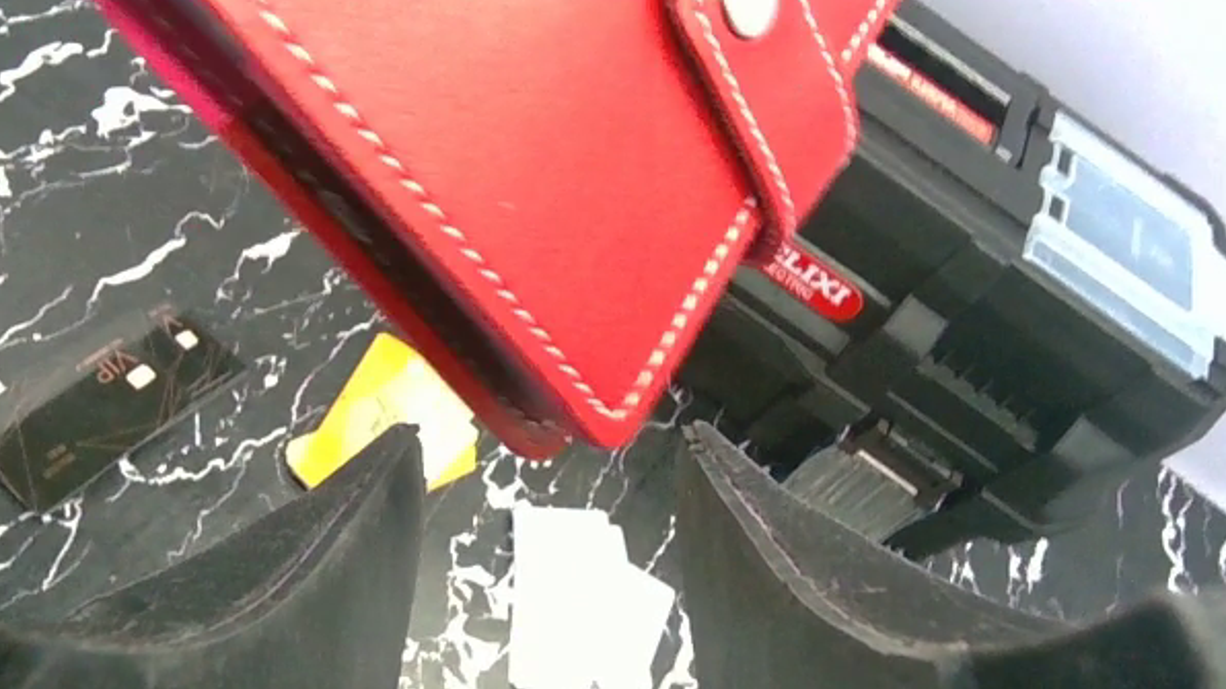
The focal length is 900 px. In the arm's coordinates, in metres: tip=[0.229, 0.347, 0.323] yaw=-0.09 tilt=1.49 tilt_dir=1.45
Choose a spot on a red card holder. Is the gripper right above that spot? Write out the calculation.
Red card holder: at (515, 56)
Going straight down, the gripper lands at: (545, 437)
Error right in the image: about -0.027 m
Error up in the image: about 0.003 m
Image right, in the arm's axes = (cos(yaw), sin(yaw)) = (cos(-0.09), sin(-0.09)) = (0.996, -0.090)
Image up, in the arm's axes = (-sin(yaw), cos(yaw)) = (0.090, 0.996)
Move = error right * image right + error up * image up = -0.027 * (0.996, -0.090) + 0.003 * (0.090, 0.996) = (-0.027, 0.005) m
New position = tip + move = (0.229, 0.347) + (-0.027, 0.005) = (0.202, 0.352) m
Length of the move = sqrt((-0.027)^2 + 0.005^2) = 0.027 m
Lined up (within 0.02 m)? 0.027 >= 0.02, so no
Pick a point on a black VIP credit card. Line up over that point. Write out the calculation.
Black VIP credit card: at (110, 395)
Going straight down, the gripper lands at: (545, 437)
Error right in the image: about -0.117 m
Error up in the image: about 0.149 m
Image right, in the arm's axes = (cos(yaw), sin(yaw)) = (cos(-0.09), sin(-0.09)) = (0.996, -0.090)
Image up, in the arm's axes = (-sin(yaw), cos(yaw)) = (0.090, 0.996)
Move = error right * image right + error up * image up = -0.117 * (0.996, -0.090) + 0.149 * (0.090, 0.996) = (-0.103, 0.159) m
New position = tip + move = (0.229, 0.347) + (-0.103, 0.159) = (0.126, 0.506) m
Length of the move = sqrt((-0.103)^2 + 0.159^2) = 0.189 m
Lined up before moving (within 0.02 m)? 0.189 >= 0.02, so no
